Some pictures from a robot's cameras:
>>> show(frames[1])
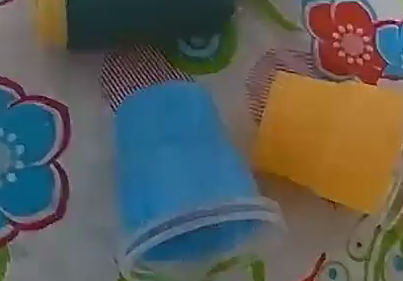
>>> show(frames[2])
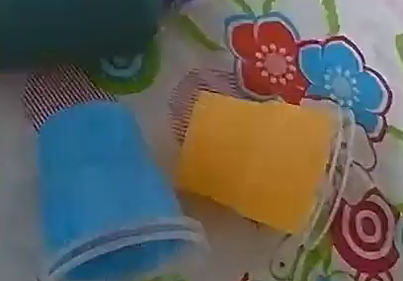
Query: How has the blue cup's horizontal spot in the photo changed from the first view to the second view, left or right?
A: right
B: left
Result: B
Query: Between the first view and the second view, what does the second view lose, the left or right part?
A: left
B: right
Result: A
